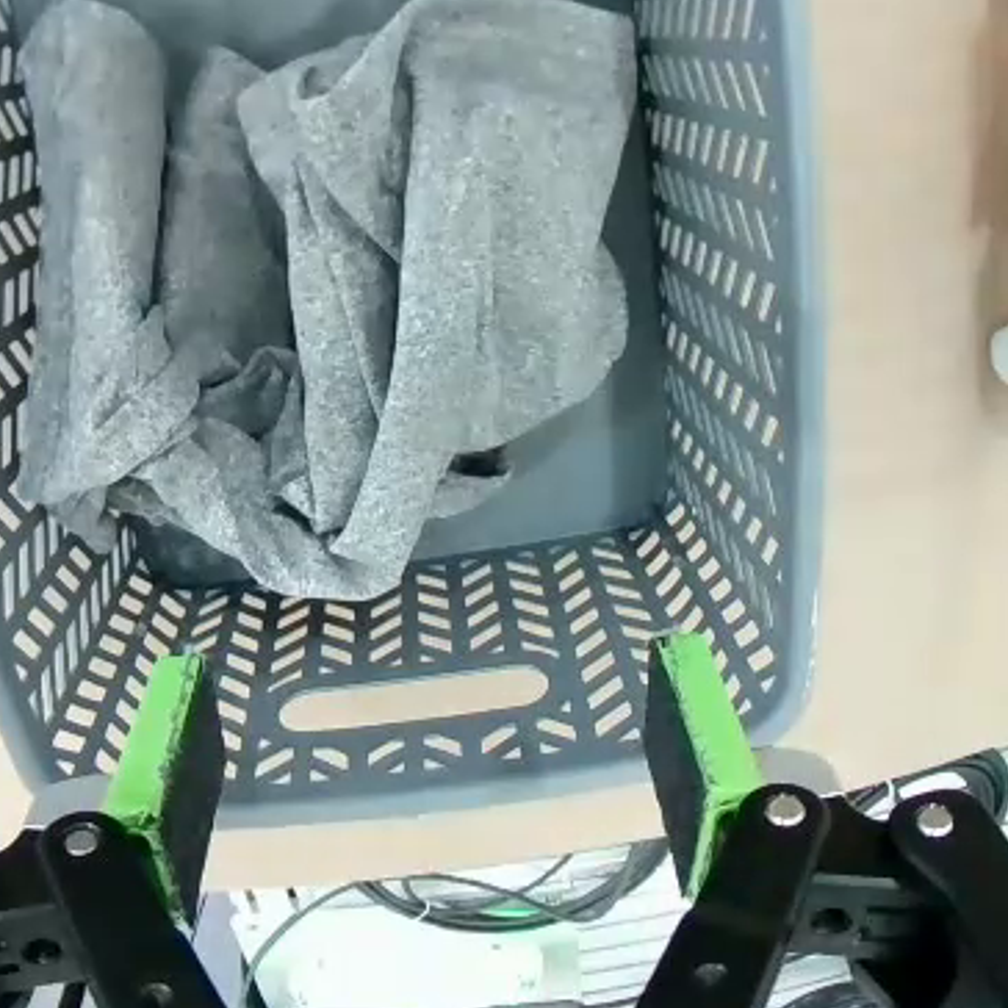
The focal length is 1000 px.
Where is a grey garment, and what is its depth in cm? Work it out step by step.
Pixel: (294, 425)
Opposite edges: (41, 291), (622, 295)
Size in pixels = √((622 - 41)² + (295 - 291)²) = 581 px
Real size ≈ 17.6 cm
Distance from the camera = focal length × real size / size in pixels = 1000 × 17.6 / 581 = 30.3 cm
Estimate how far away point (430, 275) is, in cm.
24.1
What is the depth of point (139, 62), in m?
0.27
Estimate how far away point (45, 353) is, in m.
0.27
